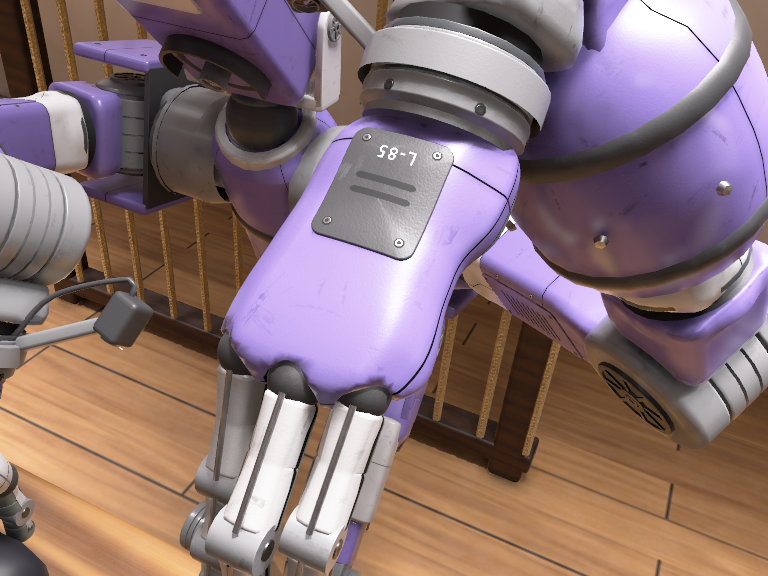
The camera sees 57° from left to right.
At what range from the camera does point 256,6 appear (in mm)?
531

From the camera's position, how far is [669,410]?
15.50 inches

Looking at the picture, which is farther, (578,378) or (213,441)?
(578,378)

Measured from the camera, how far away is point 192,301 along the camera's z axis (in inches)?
93.88

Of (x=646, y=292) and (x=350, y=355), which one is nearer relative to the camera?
(x=350, y=355)

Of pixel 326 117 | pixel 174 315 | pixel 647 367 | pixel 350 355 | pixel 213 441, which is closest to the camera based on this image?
pixel 350 355

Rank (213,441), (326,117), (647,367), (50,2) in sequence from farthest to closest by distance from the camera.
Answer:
(50,2) → (326,117) → (647,367) → (213,441)

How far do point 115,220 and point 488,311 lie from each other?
148.4cm

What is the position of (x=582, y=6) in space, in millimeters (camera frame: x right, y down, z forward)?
(65, -93, 234)

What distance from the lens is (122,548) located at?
0.746 metres

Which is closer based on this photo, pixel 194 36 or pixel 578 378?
pixel 194 36

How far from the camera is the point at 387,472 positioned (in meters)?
1.082

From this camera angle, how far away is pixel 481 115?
21.7 cm

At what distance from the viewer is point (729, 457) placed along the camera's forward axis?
1991 millimetres

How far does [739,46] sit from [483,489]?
1.698 meters

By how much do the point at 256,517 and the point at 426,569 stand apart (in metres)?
1.547

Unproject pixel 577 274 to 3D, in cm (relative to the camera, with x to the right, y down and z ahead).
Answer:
(8.5, -0.6, 31.1)

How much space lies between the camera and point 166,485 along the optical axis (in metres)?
1.763

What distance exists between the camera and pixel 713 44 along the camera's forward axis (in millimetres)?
246

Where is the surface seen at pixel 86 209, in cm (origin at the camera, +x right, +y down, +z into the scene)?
(-16.7, -4.4, 39.8)

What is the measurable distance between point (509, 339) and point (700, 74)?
2143 millimetres

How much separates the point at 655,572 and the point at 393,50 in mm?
1748

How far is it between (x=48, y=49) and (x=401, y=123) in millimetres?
3533
